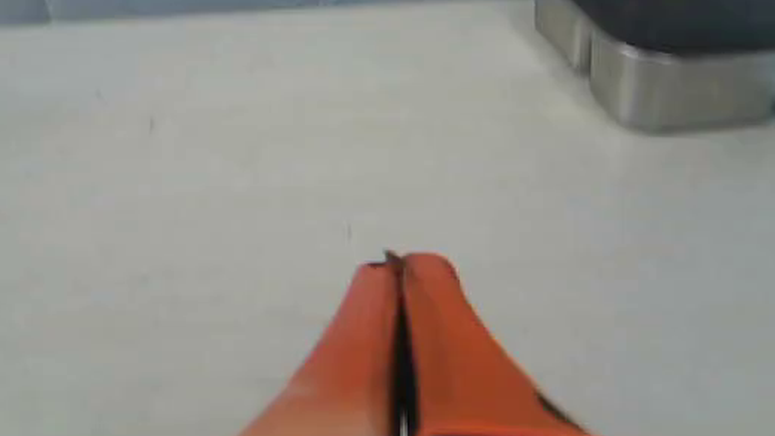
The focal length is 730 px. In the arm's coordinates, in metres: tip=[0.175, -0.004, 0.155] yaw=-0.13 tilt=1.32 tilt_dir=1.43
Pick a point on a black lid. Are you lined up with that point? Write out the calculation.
Black lid: pixel (664, 18)
Spot straight below the gripper: below the picture
Offset right in the picture ≈ 0.188 m
Offset up in the picture ≈ 0.366 m
Picture right, in the arm's axes = (cos(yaw), sin(yaw)) = (cos(-0.13), sin(-0.13)) = (0.992, -0.130)
Picture up, in the arm's axes = (-sin(yaw), cos(yaw)) = (0.130, 0.992)
Move = offset right × picture right + offset up × picture up = 0.188 × (0.992, -0.130) + 0.366 × (0.130, 0.992) = (0.234, 0.339) m
Goal = tip + move = (0.175, -0.004) + (0.234, 0.339) = (0.409, 0.335) m
Length of the move = √(0.234² + 0.339²) = 0.412 m
Lined up (within 0.02 m)? 0.412 ≥ 0.02, so no
